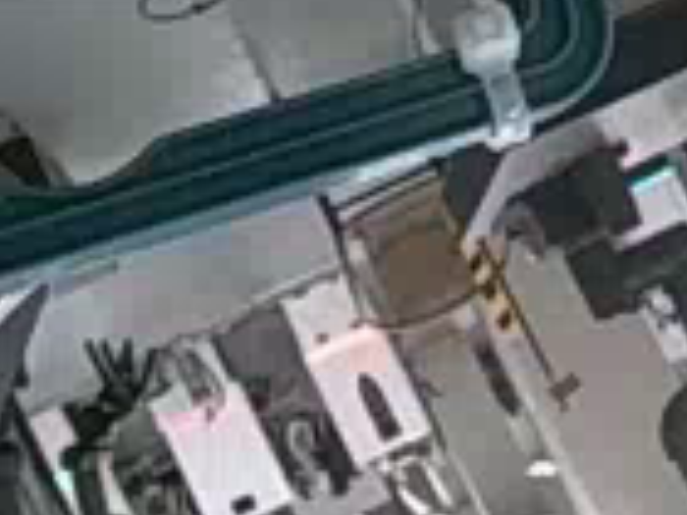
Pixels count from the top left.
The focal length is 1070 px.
what depth is the surface at [561, 223] at Answer: 5.6 feet
From the camera's point of view, which is nearer: the surface at [625, 267] or the surface at [596, 453]? Answer: the surface at [625, 267]
Find the distance between the surface at [625, 429] and the camera. Answer: 16.7 feet
Kindly provide the distance between the surface at [561, 223] and the surface at [596, 453]. Answer: 11.9 feet
